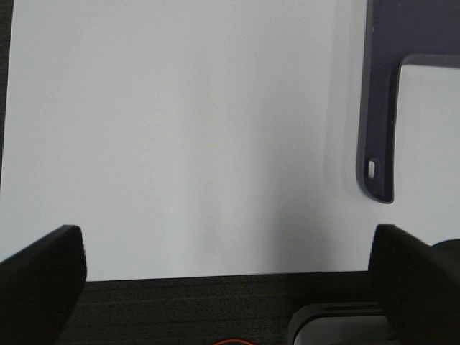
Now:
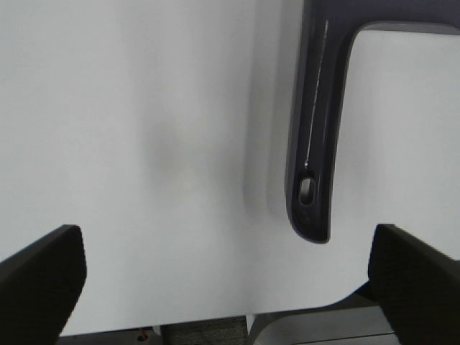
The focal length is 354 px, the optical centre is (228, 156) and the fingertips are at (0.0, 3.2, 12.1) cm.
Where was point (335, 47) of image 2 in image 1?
[388, 71]
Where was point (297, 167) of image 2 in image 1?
[366, 153]
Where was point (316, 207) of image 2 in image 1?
[381, 179]
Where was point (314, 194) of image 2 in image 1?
[379, 172]
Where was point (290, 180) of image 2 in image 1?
[361, 163]
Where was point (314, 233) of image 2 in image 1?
[381, 196]
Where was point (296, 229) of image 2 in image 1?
[367, 194]
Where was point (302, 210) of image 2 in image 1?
[371, 182]
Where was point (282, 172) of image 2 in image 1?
[354, 161]
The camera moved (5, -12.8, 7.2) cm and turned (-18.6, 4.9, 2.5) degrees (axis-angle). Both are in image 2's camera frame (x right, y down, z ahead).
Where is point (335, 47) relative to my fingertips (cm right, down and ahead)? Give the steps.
In image 1: (388, 71)
Lens distortion: small
Without the rotation = (388, 71) rotated by (18.6, -4.9, -2.5) degrees = (366, -68)
Shift in y = -68 - 47 = -115 px
Pixels from centre = -68 - 156 = -224 px
Depth = (focal length * move down - pixels from centre * move ahead) / shift = (354 * (-12.8) - (-224) * 7.2) / (-115) = (-4531.2 - (-1612.8)) / (-115) = -2918.4 / (-115) = 25.4 cm
Right of the camera = (x - centre x) * depth / focal length = (335 - 228) * 25.4 / 354 = 7.7 cm
Down from the camera = (y - centre y) * depth / focal length = (47 - 156) * 25.4 / 354 = -7.8 cm
From the fingertips = (right, down, depth) - fingertips = (7.7, -7.8, 25.4) - (0.0, 3.2, 12.1) = (7.7, -11.0, 13.3) cm
Would the fingertips close on that exact spot? no
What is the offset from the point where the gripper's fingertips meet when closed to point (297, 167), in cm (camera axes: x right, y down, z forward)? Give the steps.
In image 1: (366, 153)
Lens distortion: small
Without the rotation = (366, 153) rotated by (18.6, -4.9, -2.5) degrees = (336, 30)
Shift in y = 30 - 167 = -137 px
Pixels from centre = 30 - 156 = -126 px
Depth = (focal length * move down - pixels from centre * move ahead) / shift = (354 * (-12.8) - (-126) * 7.2) / (-137) = (-4531.2 - (-907.2)) / (-137) = -3624 / (-137) = 26.5 cm
Right of the camera = (x - centre x) * depth / focal length = (297 - 228) * 26.5 / 354 = 5.2 cm
Down from the camera = (y - centre y) * depth / focal length = (167 - 156) * 26.5 / 354 = 0.8 cm
From the fingertips = (right, down, depth) - fingertips = (5.2, 0.8, 26.5) - (0.0, 3.2, 12.1) = (5.2, -2.4, 14.4) cm
Would the fingertips close on that exact spot? no
